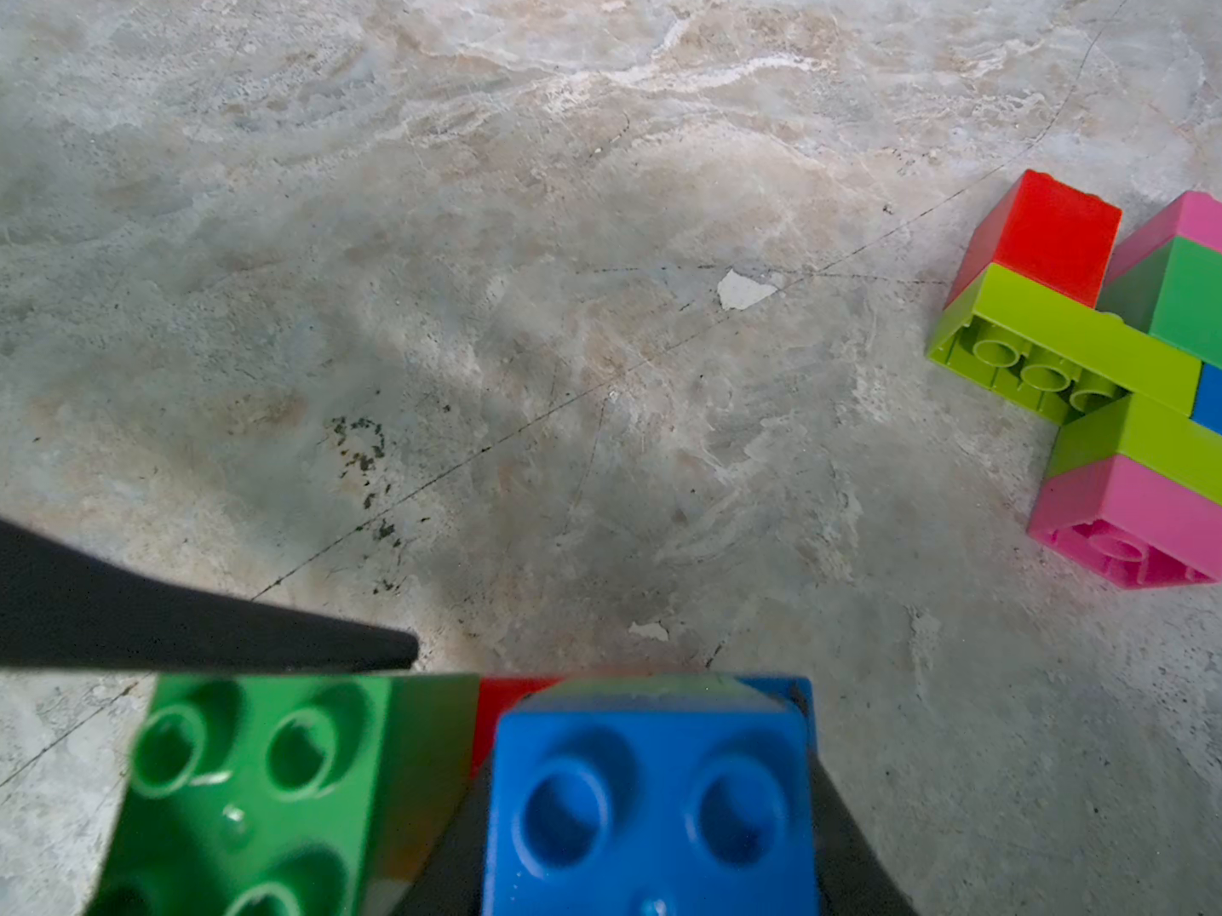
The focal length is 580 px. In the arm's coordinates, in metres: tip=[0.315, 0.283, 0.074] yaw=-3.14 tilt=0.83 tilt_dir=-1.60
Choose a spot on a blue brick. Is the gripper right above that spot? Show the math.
Blue brick: at (647, 786)
Where the gripper would land: (640, 727)
Error right in the image ≈ -0.001 m
Error up in the image ≈ 0.000 m
Image right, in the arm's axes = (cos(yaw), sin(yaw)) = (cos(-3.14), sin(-3.14)) = (-1.000, -0.002)
Image up, in the arm's axes = (-sin(yaw), cos(yaw)) = (0.002, -1.000)
Move = error right * image right + error up * image up = -0.001 * (-1.000, -0.002) + 0.000 * (0.002, -1.000) = (0.001, 0.000) m
New position = tip + move = (0.315, 0.283) + (0.001, 0.000) = (0.316, 0.283) m
Length of the move = sqrt(0.001^2 + 0.000^2) = 0.001 m
Lined up (within 0.02 m)? 0.001 < 0.02, so yes
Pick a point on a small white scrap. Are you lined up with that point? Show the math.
Small white scrap: at (743, 293)
Where the gripper would land: (640, 727)
Error right in the image ≈ 0.040 m
Error up in the image ≈ 0.123 m
Image right, in the arm's axes = (cos(yaw), sin(yaw)) = (cos(-3.14), sin(-3.14)) = (-1.000, -0.002)
Image up, in the arm's axes = (-sin(yaw), cos(yaw)) = (0.002, -1.000)
Move = error right * image right + error up * image up = 0.040 * (-1.000, -0.002) + 0.123 * (0.002, -1.000) = (-0.040, -0.123) m
New position = tip + move = (0.315, 0.283) + (-0.040, -0.123) = (0.275, 0.160) m
Length of the move = sqrt((-0.040)^2 + (-0.123)^2) = 0.129 m
Lined up (within 0.02 m)? 0.129 >= 0.02, so no
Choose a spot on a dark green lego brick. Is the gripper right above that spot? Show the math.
Dark green lego brick: at (1192, 296)
Where the gripper would land: (640, 727)
Error right in the image ≈ 0.176 m
Error up in the image ≈ 0.109 m
Image right, in the arm's axes = (cos(yaw), sin(yaw)) = (cos(-3.14), sin(-3.14)) = (-1.000, -0.002)
Image up, in the arm's axes = (-sin(yaw), cos(yaw)) = (0.002, -1.000)
Move = error right * image right + error up * image up = 0.176 * (-1.000, -0.002) + 0.109 * (0.002, -1.000) = (-0.176, -0.109) m
New position = tip + move = (0.315, 0.283) + (-0.176, -0.109) = (0.139, 0.174) m
Length of the move = sqrt((-0.176)^2 + (-0.109)^2) = 0.207 m
Lined up (within 0.02 m)? 0.207 >= 0.02, so no
